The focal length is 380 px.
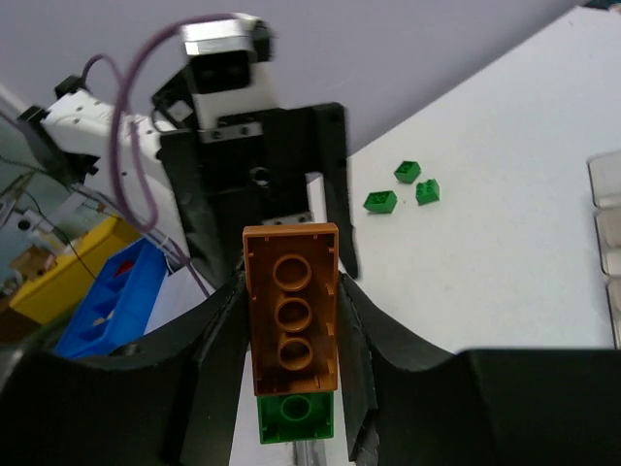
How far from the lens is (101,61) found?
69.8 cm

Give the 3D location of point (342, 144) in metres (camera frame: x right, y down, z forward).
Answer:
(0.022, -0.067, 0.268)

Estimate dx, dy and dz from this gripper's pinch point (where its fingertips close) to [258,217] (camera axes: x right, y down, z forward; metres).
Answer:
(-0.034, -0.033, 0.147)

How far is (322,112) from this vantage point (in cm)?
26.2

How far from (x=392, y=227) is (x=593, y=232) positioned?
0.873ft

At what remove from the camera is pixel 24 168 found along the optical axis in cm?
81.6

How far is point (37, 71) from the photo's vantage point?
2.294ft

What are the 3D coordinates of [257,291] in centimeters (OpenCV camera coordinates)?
(-1.9, 1.9, 13.3)

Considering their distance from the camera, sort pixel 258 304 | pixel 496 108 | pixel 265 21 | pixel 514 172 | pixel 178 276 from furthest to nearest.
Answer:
1. pixel 178 276
2. pixel 265 21
3. pixel 496 108
4. pixel 514 172
5. pixel 258 304

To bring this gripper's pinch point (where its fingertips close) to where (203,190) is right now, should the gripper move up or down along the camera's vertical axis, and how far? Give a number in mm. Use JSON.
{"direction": "up", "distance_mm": 49}

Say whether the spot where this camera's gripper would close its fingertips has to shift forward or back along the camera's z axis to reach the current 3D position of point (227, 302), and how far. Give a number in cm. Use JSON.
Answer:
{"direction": "back", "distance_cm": 4.1}

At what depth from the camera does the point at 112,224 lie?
11.894ft

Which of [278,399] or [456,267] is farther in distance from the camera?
[456,267]

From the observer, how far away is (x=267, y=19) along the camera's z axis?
2.339 ft

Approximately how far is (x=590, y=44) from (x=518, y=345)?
0.546 meters

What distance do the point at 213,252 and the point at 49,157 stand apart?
1.239 feet

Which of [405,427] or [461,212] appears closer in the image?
[405,427]

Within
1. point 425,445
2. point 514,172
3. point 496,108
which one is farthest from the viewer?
point 496,108

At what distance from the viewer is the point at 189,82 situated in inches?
9.91

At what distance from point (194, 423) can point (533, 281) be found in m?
0.433

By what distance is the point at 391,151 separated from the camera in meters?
0.759

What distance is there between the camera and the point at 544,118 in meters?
0.564

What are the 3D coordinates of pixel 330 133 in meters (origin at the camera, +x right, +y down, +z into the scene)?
(0.014, -0.073, 0.266)

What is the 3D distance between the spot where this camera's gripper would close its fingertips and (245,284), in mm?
27

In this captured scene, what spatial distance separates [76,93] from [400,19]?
588 millimetres

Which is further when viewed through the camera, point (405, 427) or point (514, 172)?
point (514, 172)

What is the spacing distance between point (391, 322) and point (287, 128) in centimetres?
20.8
